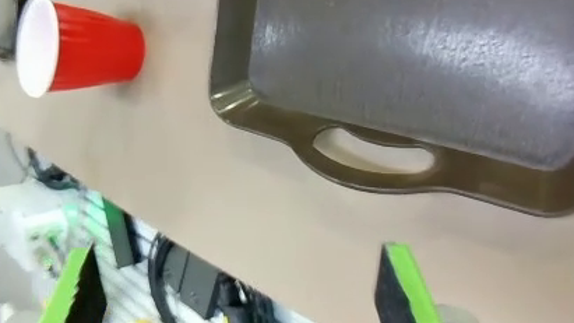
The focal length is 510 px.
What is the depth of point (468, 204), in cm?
26.9
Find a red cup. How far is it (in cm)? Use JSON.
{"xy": [71, 46], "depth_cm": 43.9}
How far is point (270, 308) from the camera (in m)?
0.575
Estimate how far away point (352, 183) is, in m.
0.287
